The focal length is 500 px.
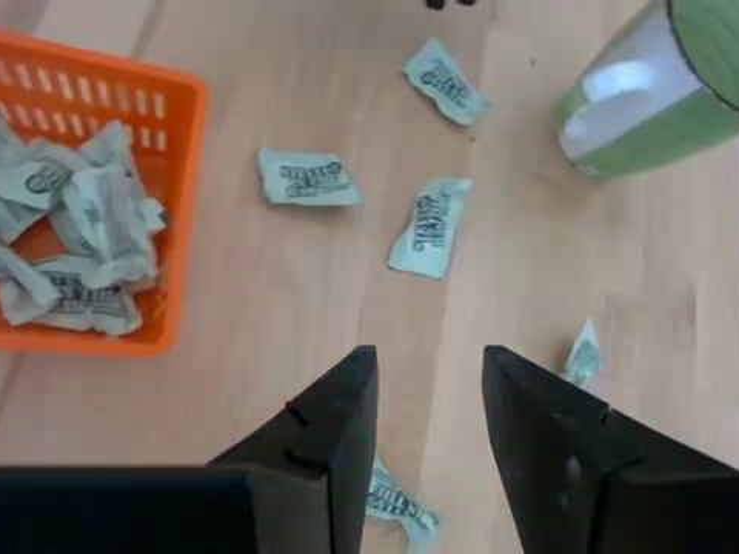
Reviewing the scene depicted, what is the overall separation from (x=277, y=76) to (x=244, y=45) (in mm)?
24

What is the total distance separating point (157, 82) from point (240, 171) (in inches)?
2.60

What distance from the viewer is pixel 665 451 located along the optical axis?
0.061 metres

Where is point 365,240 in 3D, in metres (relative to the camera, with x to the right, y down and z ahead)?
(-0.002, -0.020, 0.272)

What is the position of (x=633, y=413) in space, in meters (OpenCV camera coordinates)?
(0.164, 0.085, 0.303)

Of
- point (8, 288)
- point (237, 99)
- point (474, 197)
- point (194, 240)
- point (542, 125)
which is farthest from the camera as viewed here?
point (542, 125)

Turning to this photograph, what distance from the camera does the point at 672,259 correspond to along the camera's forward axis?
0.343 meters

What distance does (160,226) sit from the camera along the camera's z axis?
0.699ft

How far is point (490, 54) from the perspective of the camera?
331mm

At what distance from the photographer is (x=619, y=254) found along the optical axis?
0.328 m

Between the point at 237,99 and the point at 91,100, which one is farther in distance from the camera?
the point at 237,99

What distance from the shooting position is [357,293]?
26.4 centimetres

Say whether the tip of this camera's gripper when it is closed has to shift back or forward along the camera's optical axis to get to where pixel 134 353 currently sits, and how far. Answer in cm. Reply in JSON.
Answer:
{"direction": "forward", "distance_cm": 6.5}

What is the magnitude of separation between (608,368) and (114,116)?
301mm

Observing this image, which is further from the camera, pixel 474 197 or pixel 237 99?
pixel 474 197

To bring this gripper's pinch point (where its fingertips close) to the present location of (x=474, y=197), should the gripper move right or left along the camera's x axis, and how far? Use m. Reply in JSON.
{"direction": "right", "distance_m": 0.051}

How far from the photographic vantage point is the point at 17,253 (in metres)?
0.213

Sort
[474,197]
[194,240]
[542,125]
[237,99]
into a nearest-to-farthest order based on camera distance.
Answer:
[194,240]
[237,99]
[474,197]
[542,125]

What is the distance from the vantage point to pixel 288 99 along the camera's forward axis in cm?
27.7

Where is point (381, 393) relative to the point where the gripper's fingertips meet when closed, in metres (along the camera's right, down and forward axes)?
(-0.007, 0.040, 0.147)

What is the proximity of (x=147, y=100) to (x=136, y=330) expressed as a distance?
0.097 meters

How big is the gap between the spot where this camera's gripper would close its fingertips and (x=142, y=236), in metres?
0.152

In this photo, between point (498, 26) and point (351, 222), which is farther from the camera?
point (498, 26)

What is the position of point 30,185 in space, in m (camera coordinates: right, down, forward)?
(-0.143, -0.039, 0.211)

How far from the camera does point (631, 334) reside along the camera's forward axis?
317 mm

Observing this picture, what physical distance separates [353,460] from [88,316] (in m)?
0.182

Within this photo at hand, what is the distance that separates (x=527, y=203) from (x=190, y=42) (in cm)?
21.5
